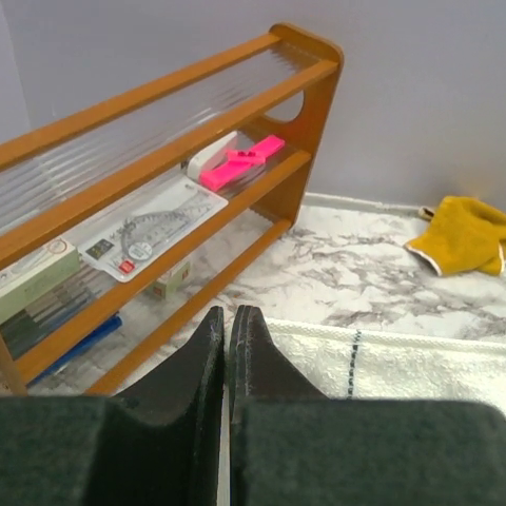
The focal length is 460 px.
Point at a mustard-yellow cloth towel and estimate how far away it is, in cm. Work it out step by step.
Location: (472, 239)
Endpoints: (434, 213), (502, 269)
Span in the image = sqrt((502 - 434)^2 + (269 - 213)^2) = 88 px
Real span ≈ 14.8 cm
Distance from the camera = focal length * real span / span in the image = 460 * 14.8 / 88 = 77.4 cm
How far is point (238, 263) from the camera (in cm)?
67.7
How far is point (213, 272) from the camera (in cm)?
68.1
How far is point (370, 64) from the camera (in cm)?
67.3
